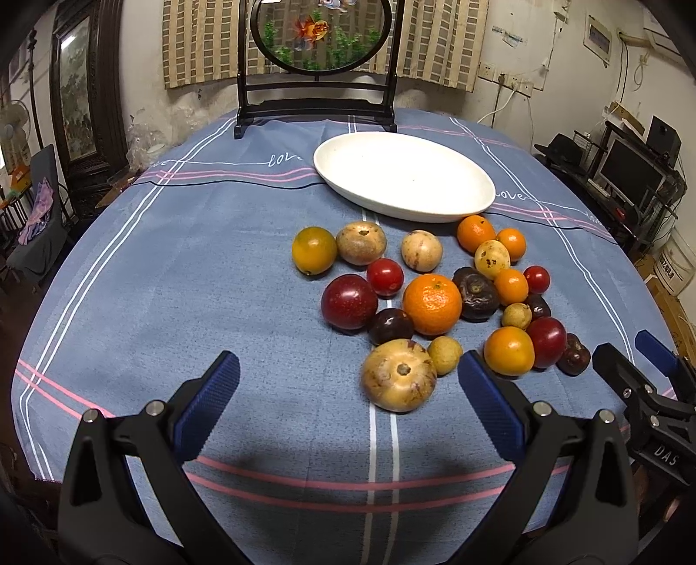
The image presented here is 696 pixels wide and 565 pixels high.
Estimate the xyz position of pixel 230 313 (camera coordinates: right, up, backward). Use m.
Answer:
(-0.091, -0.029, -0.193)

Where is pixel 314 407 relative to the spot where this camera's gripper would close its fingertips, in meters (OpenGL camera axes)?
(-0.020, -0.046, -0.020)

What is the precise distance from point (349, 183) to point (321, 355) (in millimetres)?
232

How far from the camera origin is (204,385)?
0.254ft

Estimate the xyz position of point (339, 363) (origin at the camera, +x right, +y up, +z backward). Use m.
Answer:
(-0.005, -0.059, -0.174)

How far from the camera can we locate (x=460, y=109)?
3.392 feet

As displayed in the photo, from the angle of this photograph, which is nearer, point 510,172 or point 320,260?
point 320,260

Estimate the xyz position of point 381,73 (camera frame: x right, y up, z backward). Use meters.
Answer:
(0.142, 0.847, -0.876)

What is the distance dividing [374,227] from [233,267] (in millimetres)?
132

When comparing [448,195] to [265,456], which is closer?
[265,456]

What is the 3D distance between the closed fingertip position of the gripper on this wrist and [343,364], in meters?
0.051

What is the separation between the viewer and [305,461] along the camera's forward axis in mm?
122

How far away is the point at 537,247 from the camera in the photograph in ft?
0.937

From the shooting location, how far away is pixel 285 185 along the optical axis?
0.328 meters

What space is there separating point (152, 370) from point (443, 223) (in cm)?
32.3

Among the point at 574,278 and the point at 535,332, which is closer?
the point at 535,332

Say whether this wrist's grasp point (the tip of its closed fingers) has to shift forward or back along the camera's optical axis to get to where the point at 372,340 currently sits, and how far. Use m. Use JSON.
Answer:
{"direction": "forward", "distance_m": 0.042}

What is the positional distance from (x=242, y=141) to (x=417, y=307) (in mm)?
469

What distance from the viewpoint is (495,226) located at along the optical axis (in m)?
0.305

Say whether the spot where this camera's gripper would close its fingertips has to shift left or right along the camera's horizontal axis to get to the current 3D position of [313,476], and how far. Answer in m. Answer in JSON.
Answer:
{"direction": "left", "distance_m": 0.018}

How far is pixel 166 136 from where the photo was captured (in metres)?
1.057

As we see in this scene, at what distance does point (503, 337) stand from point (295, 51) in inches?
24.63

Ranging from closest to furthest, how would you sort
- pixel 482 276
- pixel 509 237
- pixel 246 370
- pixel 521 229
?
pixel 246 370 → pixel 482 276 → pixel 509 237 → pixel 521 229

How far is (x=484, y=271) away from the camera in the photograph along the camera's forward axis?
22.9 cm

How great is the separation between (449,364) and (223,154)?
0.452m

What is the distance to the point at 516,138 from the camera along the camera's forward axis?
1098mm

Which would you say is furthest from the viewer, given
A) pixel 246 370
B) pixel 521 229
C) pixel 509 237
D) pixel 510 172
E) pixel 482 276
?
pixel 510 172
